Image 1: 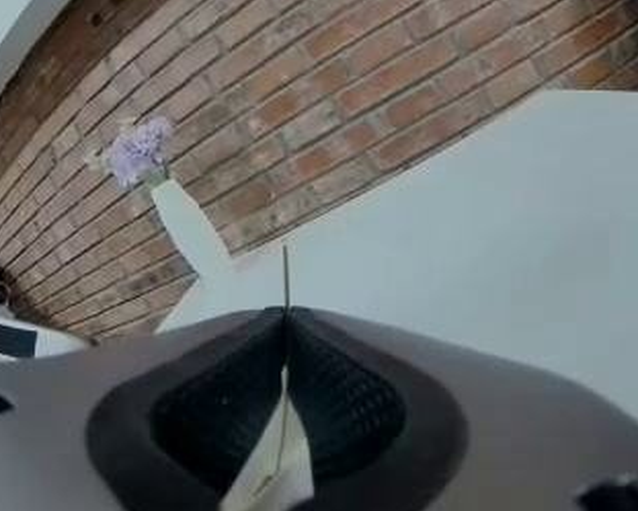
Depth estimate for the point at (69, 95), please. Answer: 21.5 in
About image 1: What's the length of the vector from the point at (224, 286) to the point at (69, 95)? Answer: 24.1 in
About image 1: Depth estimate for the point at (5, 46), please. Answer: 14.8 in
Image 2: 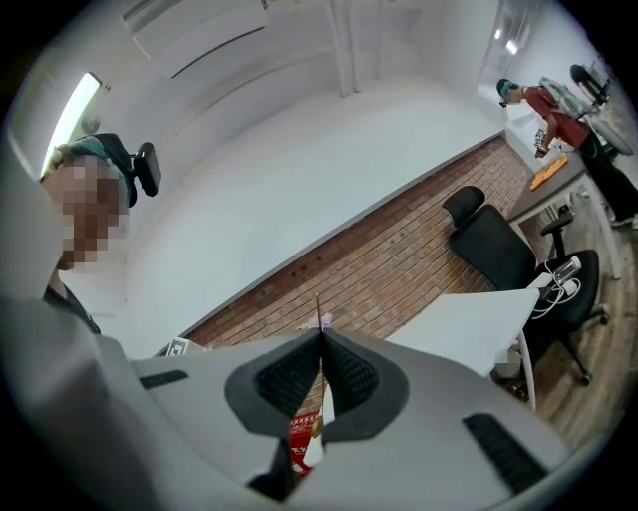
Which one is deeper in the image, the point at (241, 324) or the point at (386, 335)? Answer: the point at (241, 324)
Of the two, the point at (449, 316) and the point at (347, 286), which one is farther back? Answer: the point at (347, 286)
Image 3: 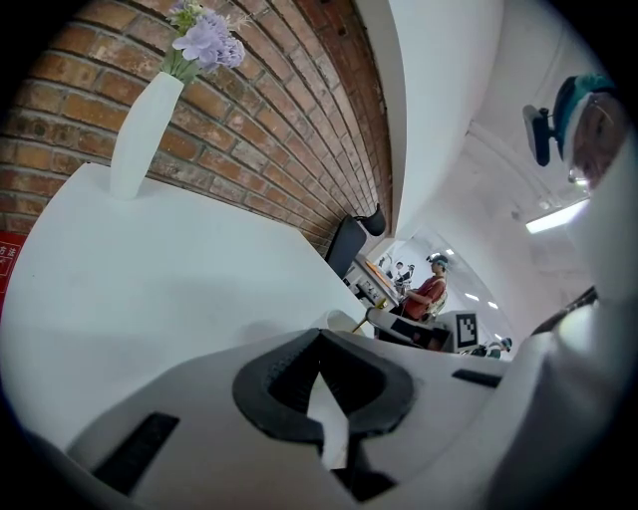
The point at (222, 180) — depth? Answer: 14.9 in
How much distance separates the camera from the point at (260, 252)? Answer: 15.6 in
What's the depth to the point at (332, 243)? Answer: 37.4 in
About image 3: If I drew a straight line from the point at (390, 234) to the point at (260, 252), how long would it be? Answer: 120.9 in
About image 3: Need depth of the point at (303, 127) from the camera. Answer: 16.0 in
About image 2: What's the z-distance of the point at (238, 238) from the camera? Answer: 38.3 in
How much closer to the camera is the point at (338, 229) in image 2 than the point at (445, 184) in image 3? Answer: 61.8 in
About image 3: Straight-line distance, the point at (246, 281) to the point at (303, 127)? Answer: 19.4 in
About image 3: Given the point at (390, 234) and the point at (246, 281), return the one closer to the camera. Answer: the point at (246, 281)
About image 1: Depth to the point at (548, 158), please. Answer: 13.0 in
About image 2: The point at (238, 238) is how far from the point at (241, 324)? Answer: 24.6 in
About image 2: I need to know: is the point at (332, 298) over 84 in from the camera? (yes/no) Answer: no
